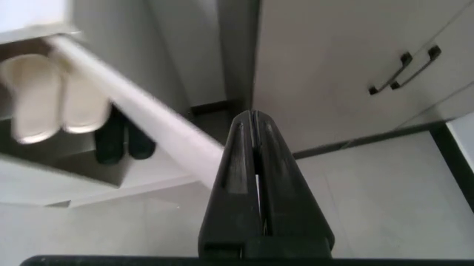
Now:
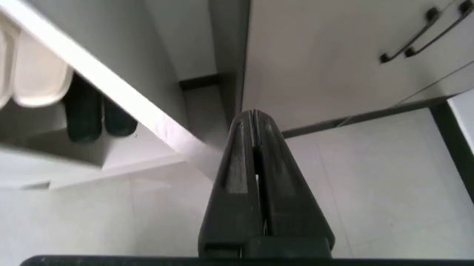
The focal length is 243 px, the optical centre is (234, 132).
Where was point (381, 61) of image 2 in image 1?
[371, 93]
